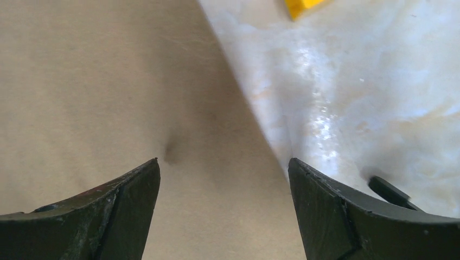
The left-right offset of the white sheet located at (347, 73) with respect to the end effector is 0.07 m right.
Looking through the camera, the white sheet is about 0.13 m away.
